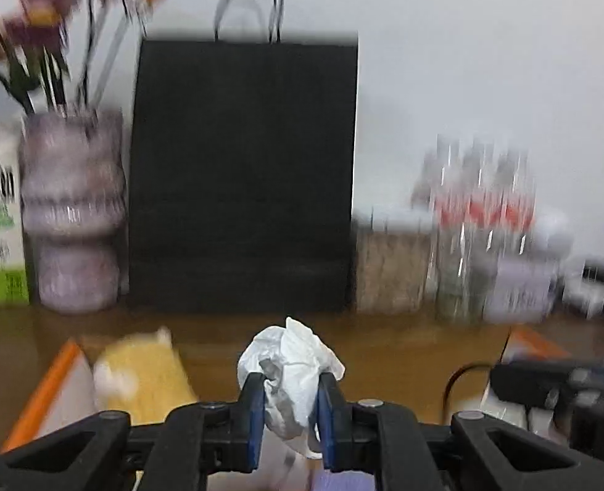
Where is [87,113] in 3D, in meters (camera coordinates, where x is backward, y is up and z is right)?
(-0.458, 0.149, -0.236)

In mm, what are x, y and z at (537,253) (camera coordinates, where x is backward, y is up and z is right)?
(-644, -8, 361)

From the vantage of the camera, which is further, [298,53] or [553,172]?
[553,172]

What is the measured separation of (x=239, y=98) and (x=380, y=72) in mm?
228

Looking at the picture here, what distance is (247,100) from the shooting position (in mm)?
492

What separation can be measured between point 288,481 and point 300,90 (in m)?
0.40

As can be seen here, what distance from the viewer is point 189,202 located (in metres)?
0.50

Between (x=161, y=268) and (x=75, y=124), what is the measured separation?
193mm

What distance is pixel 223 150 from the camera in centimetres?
49.9

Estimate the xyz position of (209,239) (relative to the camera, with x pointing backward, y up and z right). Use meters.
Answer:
(-0.513, 0.007, -0.104)

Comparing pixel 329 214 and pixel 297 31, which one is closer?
pixel 329 214

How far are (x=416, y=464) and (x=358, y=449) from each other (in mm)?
23

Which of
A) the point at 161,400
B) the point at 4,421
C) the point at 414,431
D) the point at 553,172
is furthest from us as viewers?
the point at 553,172

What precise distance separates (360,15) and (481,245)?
0.36 meters

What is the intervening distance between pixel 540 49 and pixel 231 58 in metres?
0.50

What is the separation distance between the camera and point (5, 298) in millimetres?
504

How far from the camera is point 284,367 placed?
0.14 meters

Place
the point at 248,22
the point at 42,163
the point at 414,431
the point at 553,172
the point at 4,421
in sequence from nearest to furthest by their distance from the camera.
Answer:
the point at 414,431 < the point at 4,421 < the point at 42,163 < the point at 248,22 < the point at 553,172

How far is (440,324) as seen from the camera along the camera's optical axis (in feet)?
1.74

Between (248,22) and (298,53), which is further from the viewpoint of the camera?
(248,22)

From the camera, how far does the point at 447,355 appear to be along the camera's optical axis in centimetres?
43.8

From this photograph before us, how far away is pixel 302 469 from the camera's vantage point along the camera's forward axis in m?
0.24

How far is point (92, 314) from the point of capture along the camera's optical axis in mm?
505
